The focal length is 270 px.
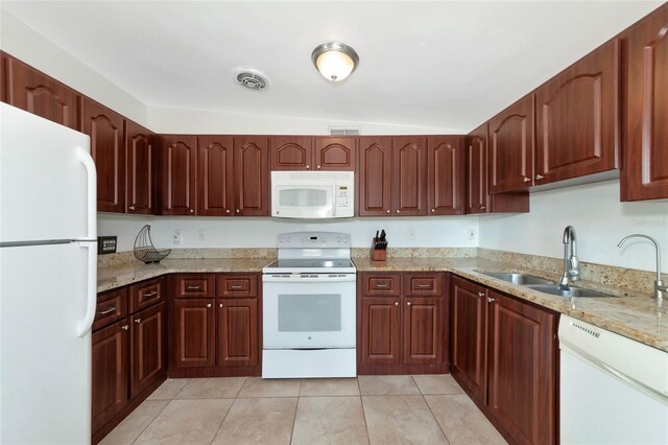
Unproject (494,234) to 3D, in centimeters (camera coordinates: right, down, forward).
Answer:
(157, 12, 262)

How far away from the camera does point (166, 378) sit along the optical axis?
221 centimetres

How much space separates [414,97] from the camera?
224 centimetres

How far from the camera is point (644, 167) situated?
1.09 metres

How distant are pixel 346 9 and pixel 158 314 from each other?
2.43 metres

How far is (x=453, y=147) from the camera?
2.51 metres

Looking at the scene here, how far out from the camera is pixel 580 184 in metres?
1.71

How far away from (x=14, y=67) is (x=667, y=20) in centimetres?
285

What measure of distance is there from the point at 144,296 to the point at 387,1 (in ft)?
7.84

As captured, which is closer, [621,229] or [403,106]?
[621,229]

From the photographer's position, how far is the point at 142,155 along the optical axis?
229 centimetres

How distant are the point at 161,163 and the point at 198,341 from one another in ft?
5.33

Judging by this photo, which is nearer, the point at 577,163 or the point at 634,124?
the point at 634,124

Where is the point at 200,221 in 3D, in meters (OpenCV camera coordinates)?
(-1.40, -0.01, 2.81)

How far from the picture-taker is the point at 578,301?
1224mm

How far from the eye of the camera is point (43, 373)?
1008 mm

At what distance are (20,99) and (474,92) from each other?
2.79m

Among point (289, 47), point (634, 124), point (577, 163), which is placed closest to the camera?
point (634, 124)

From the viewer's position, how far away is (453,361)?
2.21 metres

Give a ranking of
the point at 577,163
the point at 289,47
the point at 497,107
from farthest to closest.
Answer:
the point at 497,107
the point at 289,47
the point at 577,163

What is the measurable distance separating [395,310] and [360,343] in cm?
40

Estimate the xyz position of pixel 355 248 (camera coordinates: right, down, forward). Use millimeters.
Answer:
(228, 273, 2842)

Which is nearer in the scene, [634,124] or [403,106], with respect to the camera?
[634,124]
